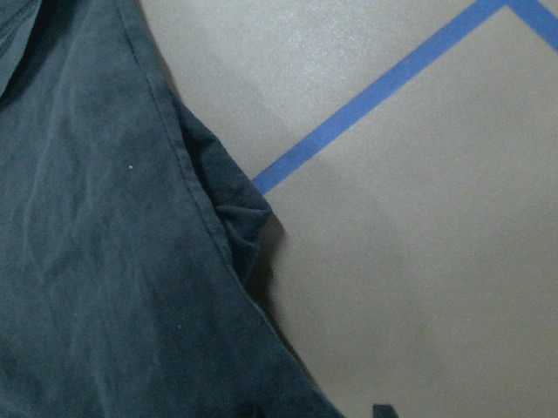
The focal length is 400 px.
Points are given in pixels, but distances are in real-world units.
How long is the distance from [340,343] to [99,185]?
0.136 meters

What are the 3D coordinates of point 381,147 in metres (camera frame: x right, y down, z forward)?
(0.046, -0.027, 0.183)

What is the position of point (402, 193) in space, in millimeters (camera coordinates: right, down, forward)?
(54, -6, 177)

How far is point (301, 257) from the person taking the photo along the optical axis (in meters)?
0.187

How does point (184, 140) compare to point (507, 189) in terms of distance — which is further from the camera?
point (184, 140)

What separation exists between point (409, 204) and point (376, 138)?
1.32 inches

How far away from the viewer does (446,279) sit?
168 mm

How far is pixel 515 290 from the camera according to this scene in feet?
0.525

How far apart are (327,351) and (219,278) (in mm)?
58

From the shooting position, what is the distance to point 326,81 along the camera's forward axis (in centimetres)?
19.5

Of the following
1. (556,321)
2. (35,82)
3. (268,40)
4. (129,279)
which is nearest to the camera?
(556,321)

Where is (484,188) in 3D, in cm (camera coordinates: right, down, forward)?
(8.6, -0.8, 16.8)

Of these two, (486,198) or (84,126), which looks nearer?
(486,198)

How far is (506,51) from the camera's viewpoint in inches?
6.81

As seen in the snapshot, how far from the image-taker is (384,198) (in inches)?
7.06

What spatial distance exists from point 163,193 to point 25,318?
11.6 cm

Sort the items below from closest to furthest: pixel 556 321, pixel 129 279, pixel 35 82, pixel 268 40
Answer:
1. pixel 556 321
2. pixel 129 279
3. pixel 268 40
4. pixel 35 82

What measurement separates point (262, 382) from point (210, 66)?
15.9cm

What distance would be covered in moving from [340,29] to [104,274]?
0.546 feet

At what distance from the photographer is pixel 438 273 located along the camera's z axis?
0.554 feet

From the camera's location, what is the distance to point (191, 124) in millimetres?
195

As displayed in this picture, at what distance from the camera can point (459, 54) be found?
0.178 m
